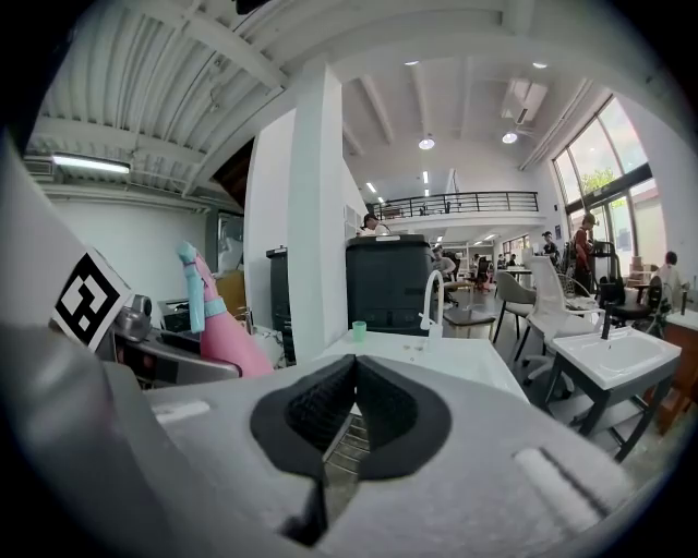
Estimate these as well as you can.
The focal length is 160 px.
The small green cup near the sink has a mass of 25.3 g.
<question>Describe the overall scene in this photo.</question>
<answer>A wide fisheye view shows a bright, high-ceilinged indoor space with white walls, a mezzanine with a dark railing and tall windows on the right. In front of the dark gripper jaws are a white sink with a curved faucet and a small green cup, with a pink and light blue object off to the left. Several people, chairs and a second white sink on dark legs can be seen further back.</answer>
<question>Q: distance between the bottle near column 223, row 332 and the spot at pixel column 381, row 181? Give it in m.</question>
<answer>~7.17 m.</answer>
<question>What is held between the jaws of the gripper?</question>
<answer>Nothing, it's empty</answer>
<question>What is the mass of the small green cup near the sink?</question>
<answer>The small green cup has a mass of 25.3 g.</answer>
